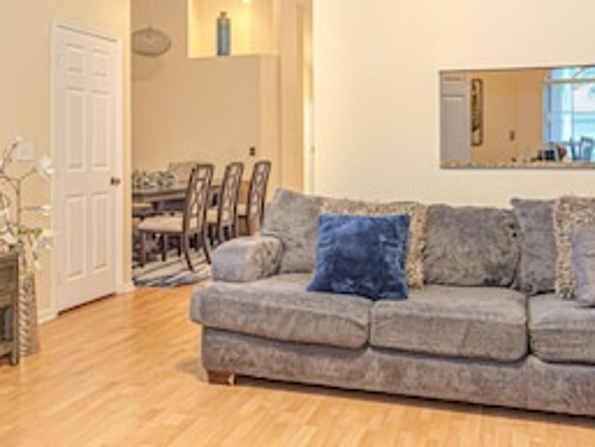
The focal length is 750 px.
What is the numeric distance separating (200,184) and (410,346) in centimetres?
377

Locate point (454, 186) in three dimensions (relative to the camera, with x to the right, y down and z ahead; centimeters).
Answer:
(88, -22, 436)

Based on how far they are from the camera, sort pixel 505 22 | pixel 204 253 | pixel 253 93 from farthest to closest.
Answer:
1. pixel 253 93
2. pixel 204 253
3. pixel 505 22

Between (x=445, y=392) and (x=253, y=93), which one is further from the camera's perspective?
(x=253, y=93)

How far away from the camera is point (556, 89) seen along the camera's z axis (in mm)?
4175

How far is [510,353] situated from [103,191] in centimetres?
328

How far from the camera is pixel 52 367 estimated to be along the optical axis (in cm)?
383

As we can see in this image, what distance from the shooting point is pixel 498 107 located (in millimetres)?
4284

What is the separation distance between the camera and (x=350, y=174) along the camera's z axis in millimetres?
4509

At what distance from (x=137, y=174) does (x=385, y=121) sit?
4604mm

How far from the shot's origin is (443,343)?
3.26 m

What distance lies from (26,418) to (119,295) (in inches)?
101

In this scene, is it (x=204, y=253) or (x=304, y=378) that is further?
(x=204, y=253)

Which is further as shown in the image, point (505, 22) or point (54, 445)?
point (505, 22)

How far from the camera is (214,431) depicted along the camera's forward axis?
9.95ft

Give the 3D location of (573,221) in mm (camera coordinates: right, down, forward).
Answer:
(1248, -26, 3573)

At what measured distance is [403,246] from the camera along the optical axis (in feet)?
11.9

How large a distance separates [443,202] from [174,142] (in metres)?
5.54

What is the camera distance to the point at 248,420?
318 cm

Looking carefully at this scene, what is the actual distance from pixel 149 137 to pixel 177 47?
1200 mm

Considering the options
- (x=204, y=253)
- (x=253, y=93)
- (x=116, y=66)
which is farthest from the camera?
(x=253, y=93)

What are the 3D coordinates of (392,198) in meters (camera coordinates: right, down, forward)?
(0.54, -0.16, 4.46)

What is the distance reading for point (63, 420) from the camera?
311cm
